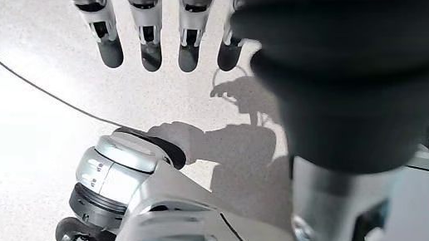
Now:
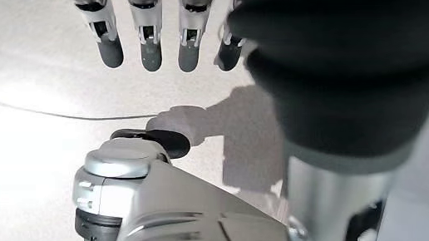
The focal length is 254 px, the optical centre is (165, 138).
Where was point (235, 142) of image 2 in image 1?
[228, 171]
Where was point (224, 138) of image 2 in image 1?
[217, 165]
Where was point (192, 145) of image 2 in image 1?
[187, 161]
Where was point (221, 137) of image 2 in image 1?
[214, 163]
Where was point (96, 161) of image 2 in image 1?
[109, 145]
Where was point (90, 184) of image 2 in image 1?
[98, 163]
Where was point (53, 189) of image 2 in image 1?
[42, 165]
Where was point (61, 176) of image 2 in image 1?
[53, 155]
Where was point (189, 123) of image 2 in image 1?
[189, 141]
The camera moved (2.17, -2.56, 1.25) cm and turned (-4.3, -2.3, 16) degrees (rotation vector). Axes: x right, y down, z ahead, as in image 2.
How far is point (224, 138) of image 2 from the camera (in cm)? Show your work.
Same point in image 1: (217, 165)
Lens distortion: small
Corrected for the turn = (217, 165) rotated by (4.3, 2.3, -16) degrees = (230, 129)
Shift in y = 129 − 138 = -9 px, too small to triangulate
Depth by eye ≈ 66.1 cm
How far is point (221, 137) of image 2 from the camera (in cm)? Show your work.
Same point in image 1: (214, 163)
Lens distortion: small
Corrected for the turn = (214, 163) rotated by (4.3, 2.3, -16) degrees = (227, 128)
Shift in y = 128 − 137 = -9 px, too small to triangulate
Depth by eye ≈ 66.0 cm
